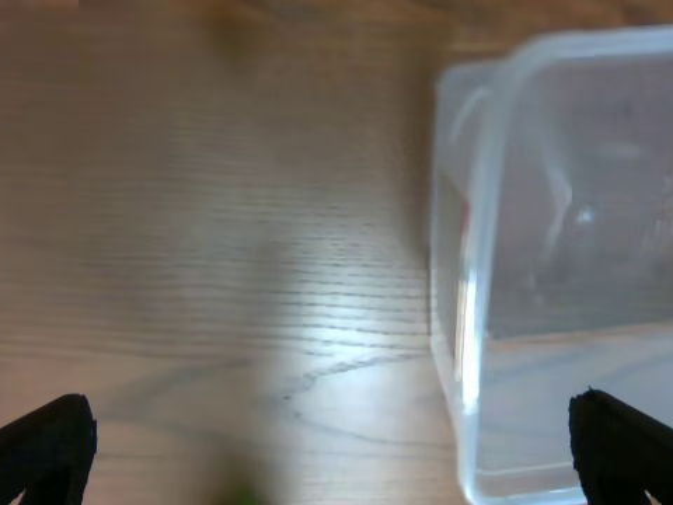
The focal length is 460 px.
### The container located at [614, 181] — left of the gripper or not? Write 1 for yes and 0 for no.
0

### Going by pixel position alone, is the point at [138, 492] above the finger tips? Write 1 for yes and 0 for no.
0

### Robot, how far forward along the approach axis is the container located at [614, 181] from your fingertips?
6.7 inches

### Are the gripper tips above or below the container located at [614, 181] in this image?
below

